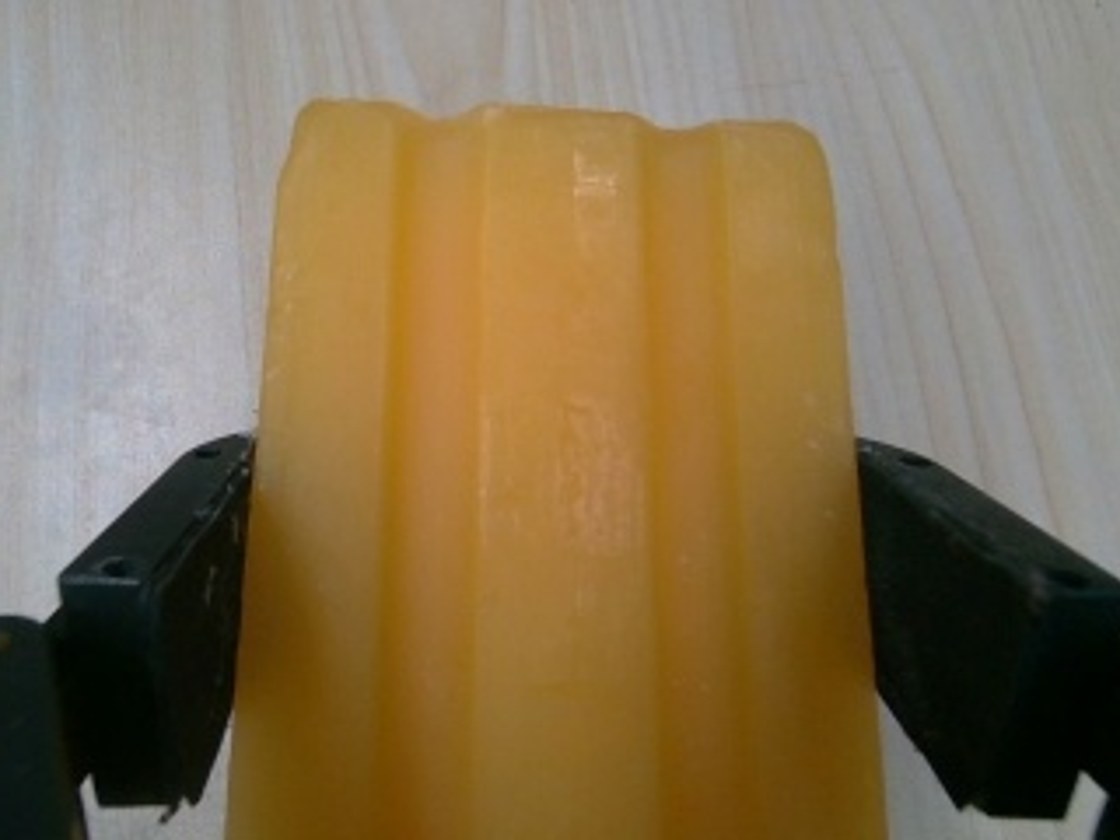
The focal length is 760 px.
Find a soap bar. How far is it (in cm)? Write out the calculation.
Pixel: (558, 621)
Endpoints: (257, 470), (852, 470)
Size in pixels = 852 - 257 = 595 px
Real size ≈ 6.7 cm
Depth = focal length * real size / size in pixels = 760 * 6.7 / 595 = 8.6 cm
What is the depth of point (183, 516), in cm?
7.4
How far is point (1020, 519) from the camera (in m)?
0.073
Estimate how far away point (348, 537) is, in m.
0.083
